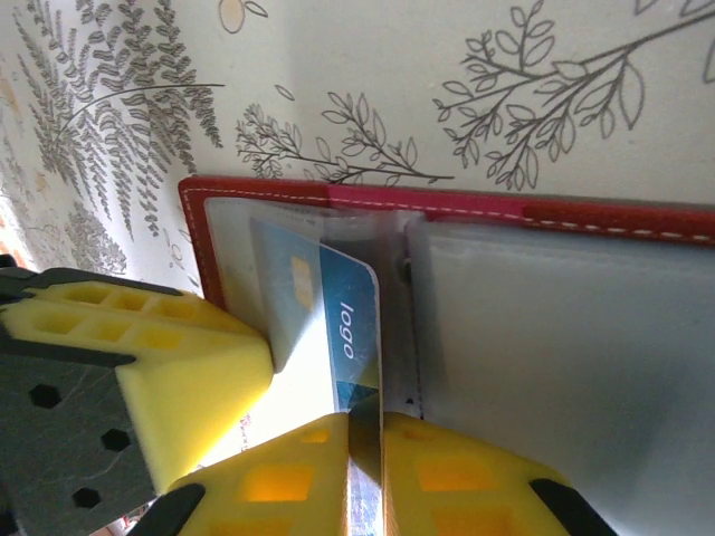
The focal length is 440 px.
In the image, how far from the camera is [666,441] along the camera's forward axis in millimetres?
66

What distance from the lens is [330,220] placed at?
91 millimetres

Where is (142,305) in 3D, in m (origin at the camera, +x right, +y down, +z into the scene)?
(-0.063, 0.011, 0.126)

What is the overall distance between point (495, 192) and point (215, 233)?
0.273ft

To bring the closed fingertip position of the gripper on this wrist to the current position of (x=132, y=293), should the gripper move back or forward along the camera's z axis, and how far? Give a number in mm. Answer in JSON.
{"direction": "forward", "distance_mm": 34}

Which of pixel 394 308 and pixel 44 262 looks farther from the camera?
pixel 44 262

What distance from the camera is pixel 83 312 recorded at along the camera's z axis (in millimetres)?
110

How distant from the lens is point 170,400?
0.328 feet

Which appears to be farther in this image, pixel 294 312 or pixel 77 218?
pixel 77 218

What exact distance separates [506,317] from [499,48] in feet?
0.138

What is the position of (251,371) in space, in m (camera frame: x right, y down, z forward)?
(-0.030, 0.028, 0.119)

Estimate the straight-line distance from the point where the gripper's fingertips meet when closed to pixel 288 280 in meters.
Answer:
0.040

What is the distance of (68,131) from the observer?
0.580 feet

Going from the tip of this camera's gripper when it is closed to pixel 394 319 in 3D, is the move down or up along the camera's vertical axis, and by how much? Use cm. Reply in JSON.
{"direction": "up", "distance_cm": 2.5}

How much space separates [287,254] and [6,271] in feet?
0.274

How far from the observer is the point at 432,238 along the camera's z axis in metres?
0.077

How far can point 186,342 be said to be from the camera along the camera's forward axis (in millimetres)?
109

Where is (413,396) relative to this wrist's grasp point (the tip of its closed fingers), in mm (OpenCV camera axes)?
(10, -7, 2)

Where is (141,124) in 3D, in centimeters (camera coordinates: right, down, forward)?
(-6.9, -4.5, 13.7)

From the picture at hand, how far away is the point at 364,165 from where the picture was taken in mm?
87

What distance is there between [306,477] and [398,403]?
33mm

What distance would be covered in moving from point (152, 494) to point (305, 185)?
8.2 centimetres

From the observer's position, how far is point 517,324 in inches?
2.90

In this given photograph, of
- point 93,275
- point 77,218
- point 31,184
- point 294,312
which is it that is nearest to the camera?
point 294,312

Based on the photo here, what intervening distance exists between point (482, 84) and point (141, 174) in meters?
0.126

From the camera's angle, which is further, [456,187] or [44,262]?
[44,262]

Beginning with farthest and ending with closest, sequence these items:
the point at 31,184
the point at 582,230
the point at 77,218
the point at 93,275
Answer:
the point at 31,184 > the point at 77,218 > the point at 93,275 > the point at 582,230
